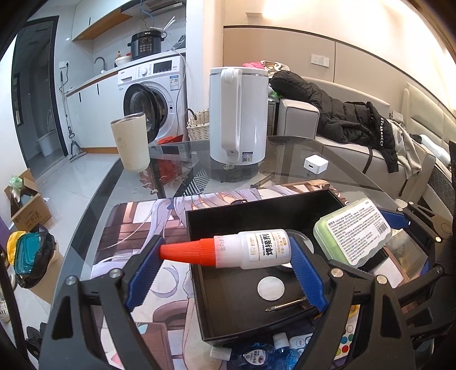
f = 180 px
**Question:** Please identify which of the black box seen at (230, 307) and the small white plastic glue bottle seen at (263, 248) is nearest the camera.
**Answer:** the small white plastic glue bottle

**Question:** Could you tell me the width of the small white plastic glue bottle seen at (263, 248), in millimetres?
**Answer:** roughly 20 millimetres

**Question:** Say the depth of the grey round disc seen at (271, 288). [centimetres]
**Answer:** roughly 16.0 centimetres

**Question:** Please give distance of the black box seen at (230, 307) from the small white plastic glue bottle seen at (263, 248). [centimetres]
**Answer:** roughly 9.6 centimetres

